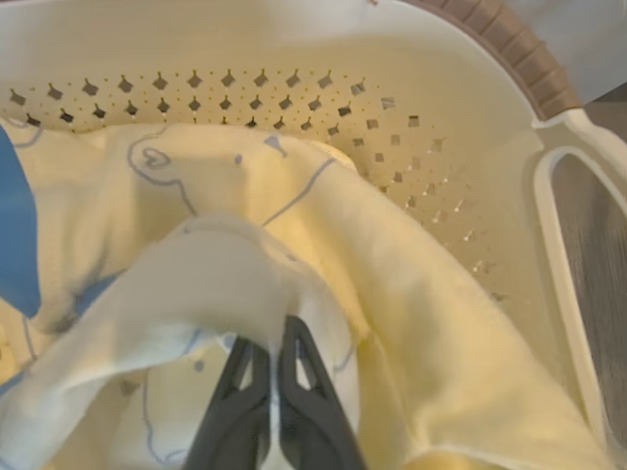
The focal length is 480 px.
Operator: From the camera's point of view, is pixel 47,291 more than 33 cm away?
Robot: No.
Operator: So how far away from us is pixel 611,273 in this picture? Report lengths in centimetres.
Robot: Close to 36 cm.
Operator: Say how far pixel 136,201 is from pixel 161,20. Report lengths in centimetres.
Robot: About 6 cm.
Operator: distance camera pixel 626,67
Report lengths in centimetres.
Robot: Maybe 23 cm.
